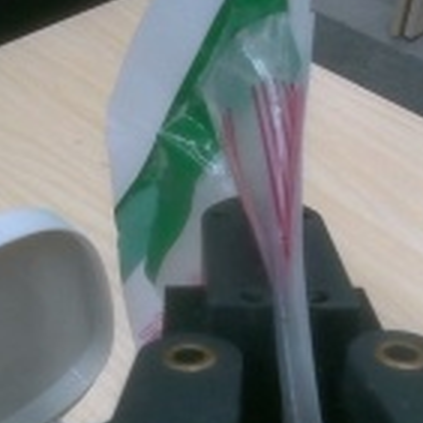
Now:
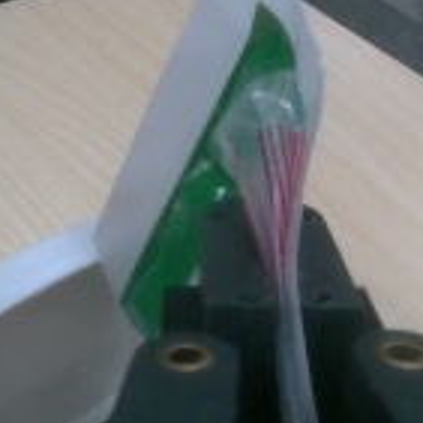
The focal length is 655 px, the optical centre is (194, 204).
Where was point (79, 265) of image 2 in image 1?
out of view
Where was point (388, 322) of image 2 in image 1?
hidden
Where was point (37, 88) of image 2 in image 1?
out of view
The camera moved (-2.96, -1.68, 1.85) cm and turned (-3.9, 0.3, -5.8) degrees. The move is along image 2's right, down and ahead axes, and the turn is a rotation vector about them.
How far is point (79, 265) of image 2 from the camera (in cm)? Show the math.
In image 1: out of view, so can't triangulate
Estimated depth ≈ 12.5 cm
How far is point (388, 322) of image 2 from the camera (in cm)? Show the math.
In image 1: hidden, so can't triangulate
Estimated depth ≈ 34.5 cm
